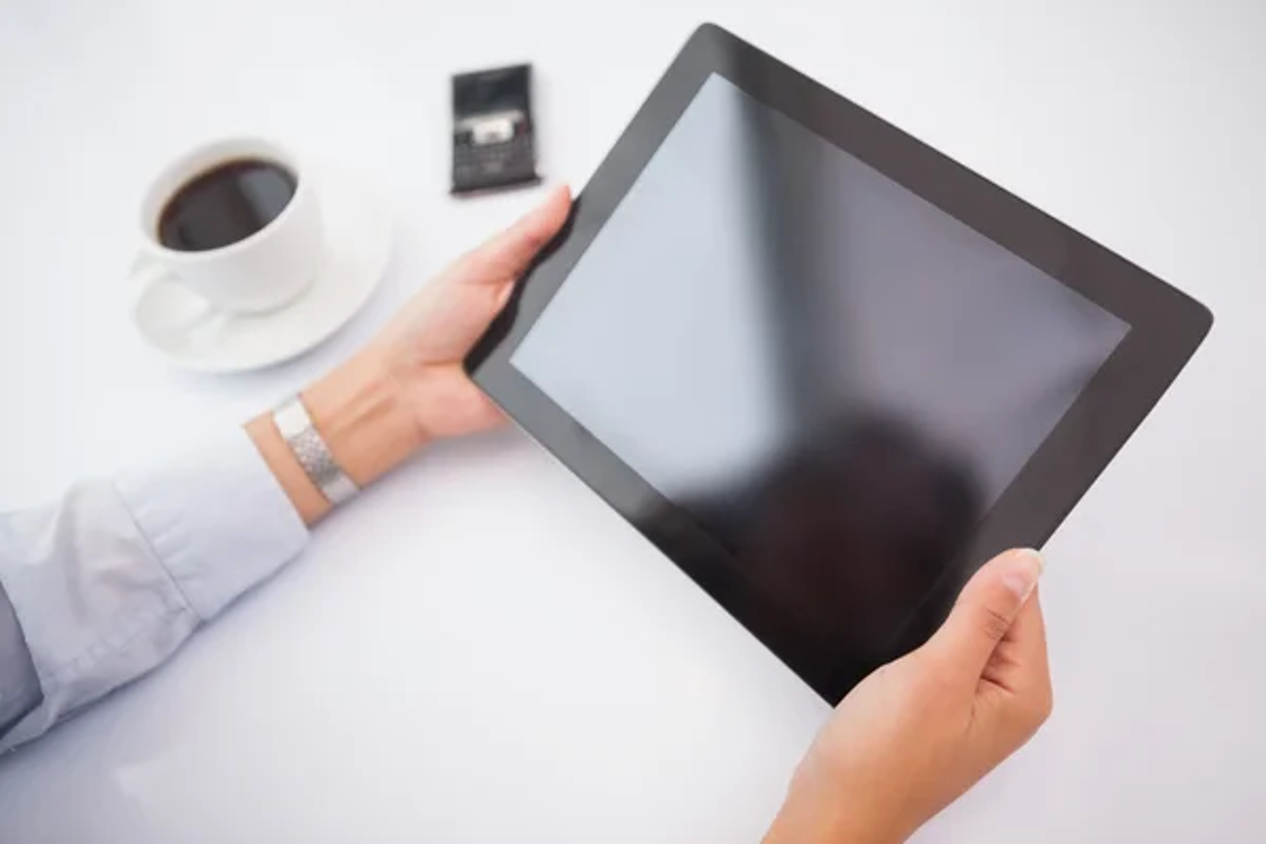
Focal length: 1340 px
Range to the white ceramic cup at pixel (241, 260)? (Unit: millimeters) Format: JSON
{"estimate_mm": 694}

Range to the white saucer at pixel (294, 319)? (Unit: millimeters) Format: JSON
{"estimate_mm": 745}

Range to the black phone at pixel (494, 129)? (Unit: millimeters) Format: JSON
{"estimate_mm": 798}

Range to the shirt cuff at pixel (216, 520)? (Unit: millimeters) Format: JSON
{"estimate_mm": 682}

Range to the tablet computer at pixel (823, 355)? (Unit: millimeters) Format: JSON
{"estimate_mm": 605}

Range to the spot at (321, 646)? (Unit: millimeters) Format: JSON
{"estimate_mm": 660}

